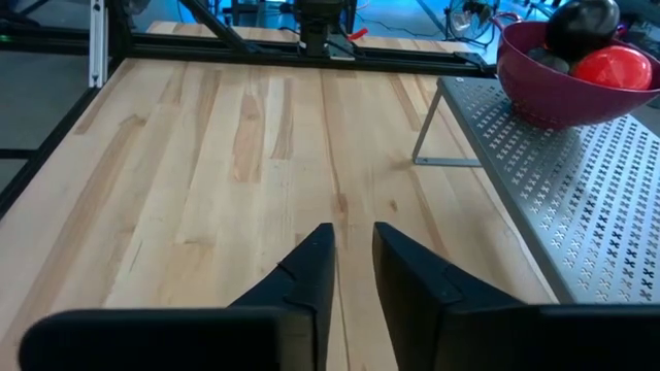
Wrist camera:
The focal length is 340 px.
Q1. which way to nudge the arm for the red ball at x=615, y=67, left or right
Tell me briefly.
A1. Confirmed: right.

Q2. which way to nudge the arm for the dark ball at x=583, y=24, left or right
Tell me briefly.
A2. Confirmed: right.

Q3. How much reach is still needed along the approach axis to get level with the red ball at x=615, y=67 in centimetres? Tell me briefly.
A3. Approximately 20.9 centimetres.

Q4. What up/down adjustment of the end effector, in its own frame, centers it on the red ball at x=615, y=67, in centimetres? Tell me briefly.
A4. The gripper should go 5.1 centimetres up.

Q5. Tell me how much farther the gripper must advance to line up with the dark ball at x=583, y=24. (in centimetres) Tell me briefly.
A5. Close to 25.2 centimetres.

